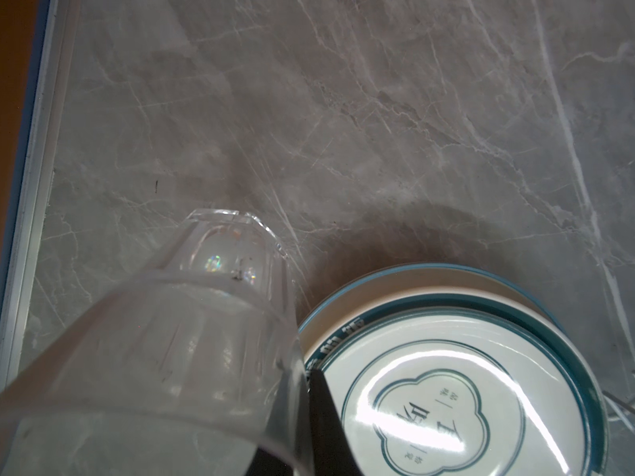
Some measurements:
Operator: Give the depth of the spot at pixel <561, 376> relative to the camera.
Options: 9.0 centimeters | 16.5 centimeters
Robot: 16.5 centimeters
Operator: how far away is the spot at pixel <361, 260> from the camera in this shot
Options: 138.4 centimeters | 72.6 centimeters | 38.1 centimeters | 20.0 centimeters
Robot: 20.0 centimeters
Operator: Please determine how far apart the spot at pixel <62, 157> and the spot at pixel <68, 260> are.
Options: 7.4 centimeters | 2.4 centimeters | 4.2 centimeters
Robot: 7.4 centimeters
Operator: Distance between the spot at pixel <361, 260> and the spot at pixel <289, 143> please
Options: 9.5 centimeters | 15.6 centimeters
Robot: 9.5 centimeters
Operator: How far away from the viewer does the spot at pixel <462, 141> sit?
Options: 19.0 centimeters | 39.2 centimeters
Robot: 19.0 centimeters
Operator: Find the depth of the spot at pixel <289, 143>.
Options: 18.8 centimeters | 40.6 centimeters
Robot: 18.8 centimeters
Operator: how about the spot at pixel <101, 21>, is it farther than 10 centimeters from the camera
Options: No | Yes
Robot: Yes
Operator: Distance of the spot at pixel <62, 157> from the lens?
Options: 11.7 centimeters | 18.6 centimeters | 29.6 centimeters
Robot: 18.6 centimeters
